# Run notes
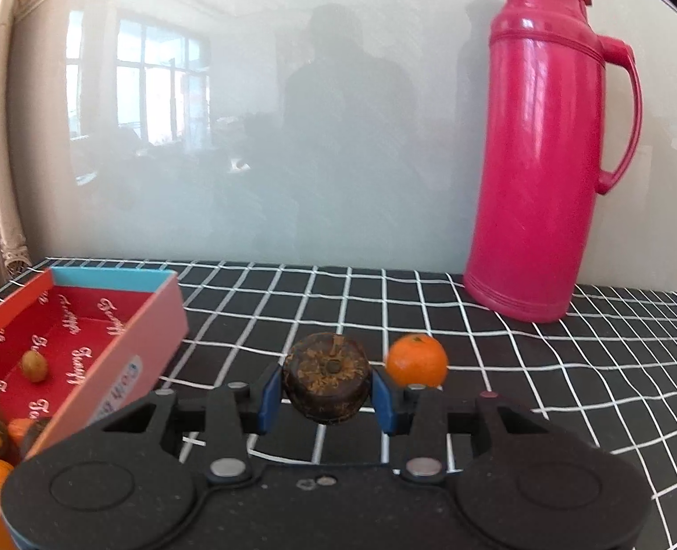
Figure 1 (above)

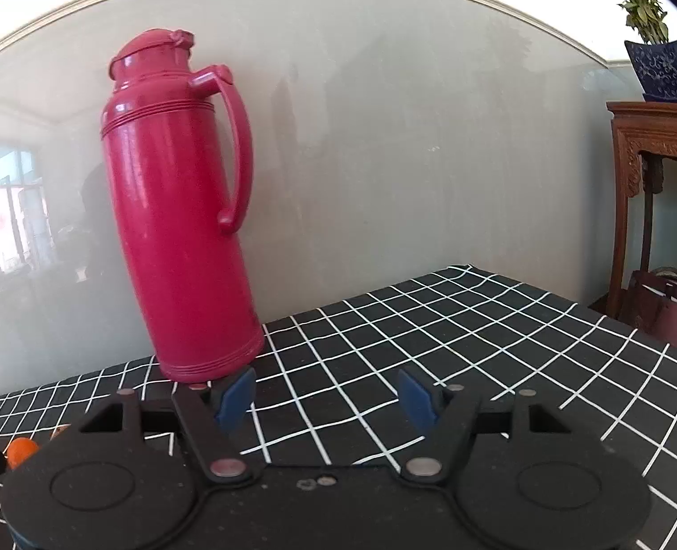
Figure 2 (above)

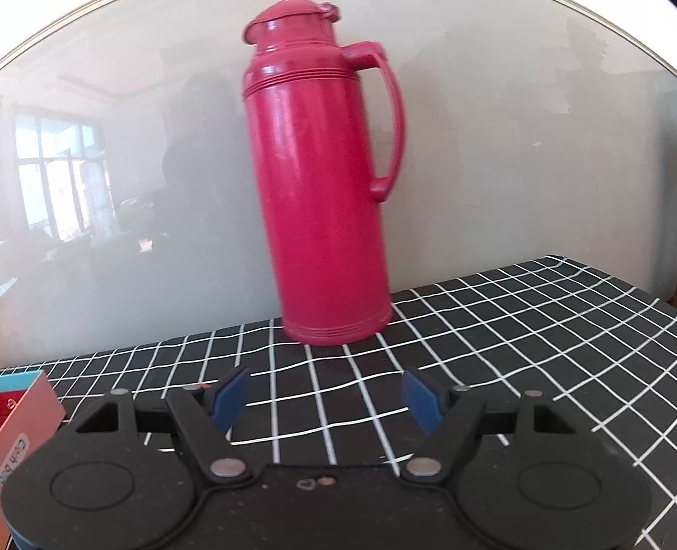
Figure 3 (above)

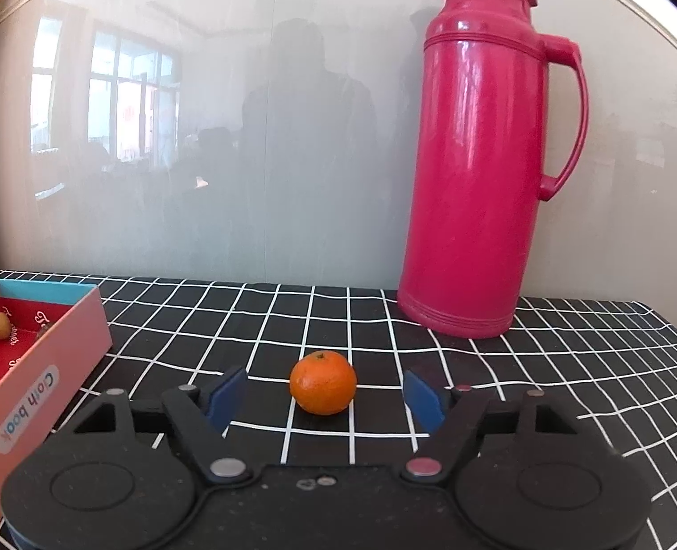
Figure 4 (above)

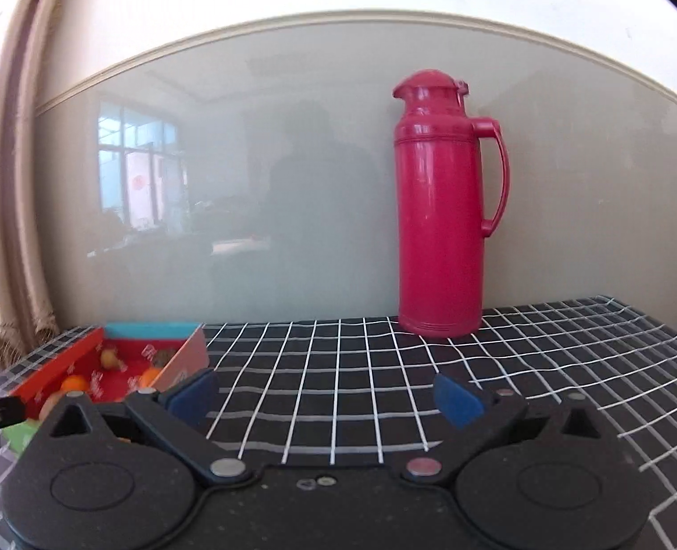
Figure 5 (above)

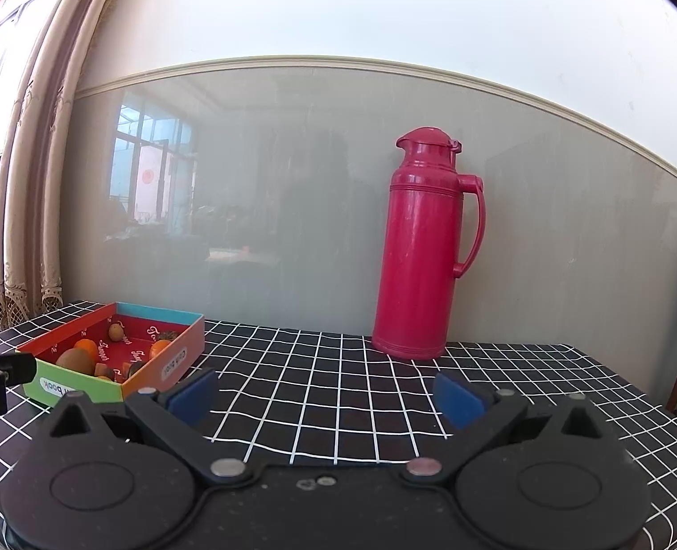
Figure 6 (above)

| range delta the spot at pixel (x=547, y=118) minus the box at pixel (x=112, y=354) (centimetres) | 19.4 |
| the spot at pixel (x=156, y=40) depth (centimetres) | 57.5 |
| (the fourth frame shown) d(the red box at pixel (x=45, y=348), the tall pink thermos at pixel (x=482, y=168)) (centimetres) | 35.4 |
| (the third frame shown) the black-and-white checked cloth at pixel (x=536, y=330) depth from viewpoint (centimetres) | 30.6 |
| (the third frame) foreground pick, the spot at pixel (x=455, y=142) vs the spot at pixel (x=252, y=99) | spot at pixel (x=252, y=99) |
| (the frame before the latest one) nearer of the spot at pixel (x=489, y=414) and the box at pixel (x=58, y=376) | spot at pixel (x=489, y=414) |
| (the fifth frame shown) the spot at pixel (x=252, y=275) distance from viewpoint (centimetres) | 56.6 |
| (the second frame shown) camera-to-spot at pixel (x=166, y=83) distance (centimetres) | 24.5 |
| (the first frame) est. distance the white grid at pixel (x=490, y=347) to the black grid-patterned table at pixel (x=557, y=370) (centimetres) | 6.6 |
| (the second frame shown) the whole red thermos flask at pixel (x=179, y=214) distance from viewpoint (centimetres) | 27.9 |
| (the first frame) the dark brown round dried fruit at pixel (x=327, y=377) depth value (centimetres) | 11.4 |
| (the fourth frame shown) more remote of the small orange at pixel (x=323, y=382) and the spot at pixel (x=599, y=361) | spot at pixel (x=599, y=361) |
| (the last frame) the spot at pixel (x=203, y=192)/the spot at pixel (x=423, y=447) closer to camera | spot at pixel (x=423, y=447) |
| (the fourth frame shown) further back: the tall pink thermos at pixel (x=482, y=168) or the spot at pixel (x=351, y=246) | spot at pixel (x=351, y=246) |
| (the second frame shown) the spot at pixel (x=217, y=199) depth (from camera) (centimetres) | 30.1 |
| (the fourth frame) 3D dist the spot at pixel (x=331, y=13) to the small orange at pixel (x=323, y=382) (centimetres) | 38.4 |
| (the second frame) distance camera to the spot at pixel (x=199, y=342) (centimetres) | 30.8 |
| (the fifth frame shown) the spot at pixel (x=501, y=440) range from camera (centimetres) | 6.7 |
